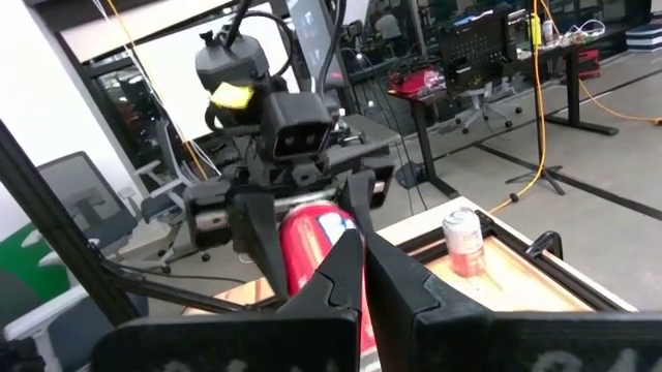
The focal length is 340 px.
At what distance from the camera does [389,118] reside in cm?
356.3

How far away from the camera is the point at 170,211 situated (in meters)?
2.684

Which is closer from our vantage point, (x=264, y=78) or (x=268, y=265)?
(x=268, y=265)

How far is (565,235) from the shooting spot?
1836mm

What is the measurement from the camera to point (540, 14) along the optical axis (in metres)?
2.691

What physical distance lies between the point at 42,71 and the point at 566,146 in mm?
4368

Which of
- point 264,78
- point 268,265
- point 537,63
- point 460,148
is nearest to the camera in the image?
point 268,265

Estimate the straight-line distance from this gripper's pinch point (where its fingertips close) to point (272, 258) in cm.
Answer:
13.3

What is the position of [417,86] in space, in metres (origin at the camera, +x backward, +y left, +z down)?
(-2.535, -0.604, -0.754)

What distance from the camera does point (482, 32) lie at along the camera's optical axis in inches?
83.16

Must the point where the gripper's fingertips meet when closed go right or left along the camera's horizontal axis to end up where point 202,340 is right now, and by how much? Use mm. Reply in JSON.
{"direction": "left", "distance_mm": 24}

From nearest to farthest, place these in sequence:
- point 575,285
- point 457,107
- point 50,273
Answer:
1. point 575,285
2. point 50,273
3. point 457,107

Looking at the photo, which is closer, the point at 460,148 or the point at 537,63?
the point at 537,63

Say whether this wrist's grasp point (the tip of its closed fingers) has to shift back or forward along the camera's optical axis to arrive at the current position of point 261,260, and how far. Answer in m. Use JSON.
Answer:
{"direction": "forward", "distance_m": 0.129}

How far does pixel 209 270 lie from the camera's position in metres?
2.609

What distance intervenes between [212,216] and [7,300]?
173.4 cm

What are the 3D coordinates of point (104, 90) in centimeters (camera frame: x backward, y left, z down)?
(-319.7, 224.3, -91.9)

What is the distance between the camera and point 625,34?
4.118m

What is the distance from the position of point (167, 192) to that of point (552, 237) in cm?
267.8

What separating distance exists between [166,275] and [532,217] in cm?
271.3

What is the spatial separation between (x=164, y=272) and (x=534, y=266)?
113.15 inches

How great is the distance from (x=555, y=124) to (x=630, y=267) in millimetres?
1989

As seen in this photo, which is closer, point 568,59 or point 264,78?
point 264,78

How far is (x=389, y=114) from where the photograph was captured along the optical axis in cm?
355.8

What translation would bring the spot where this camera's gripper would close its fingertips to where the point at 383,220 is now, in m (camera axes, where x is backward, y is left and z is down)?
(-2.381, -0.327, 0.241)

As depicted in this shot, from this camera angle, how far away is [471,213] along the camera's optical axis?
0.617m

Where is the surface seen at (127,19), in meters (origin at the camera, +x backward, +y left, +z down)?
(-2.942, 1.864, -1.480)
